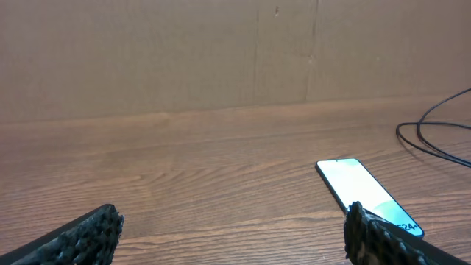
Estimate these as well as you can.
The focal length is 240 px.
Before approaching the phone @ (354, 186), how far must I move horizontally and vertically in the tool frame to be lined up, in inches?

right 7 in, down 6 in

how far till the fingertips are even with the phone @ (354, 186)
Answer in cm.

about 21 cm

